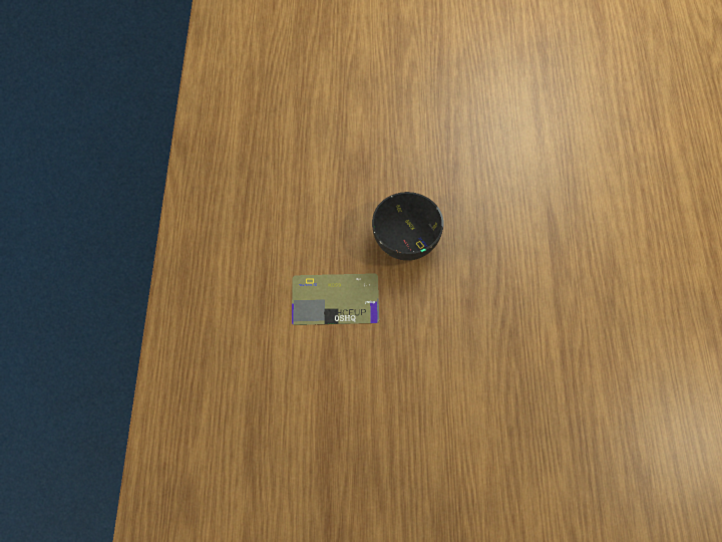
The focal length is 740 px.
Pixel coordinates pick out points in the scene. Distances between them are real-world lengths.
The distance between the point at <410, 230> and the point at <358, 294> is 8.9 cm.
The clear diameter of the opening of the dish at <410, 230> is 6.8 cm.
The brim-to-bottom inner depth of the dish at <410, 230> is 2.5 cm.
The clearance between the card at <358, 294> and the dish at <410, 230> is 2.3 cm.
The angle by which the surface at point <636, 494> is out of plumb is 90 degrees.
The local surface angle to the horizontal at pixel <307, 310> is 0 degrees.
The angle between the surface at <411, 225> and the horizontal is 0 degrees.
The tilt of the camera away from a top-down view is 27 degrees.
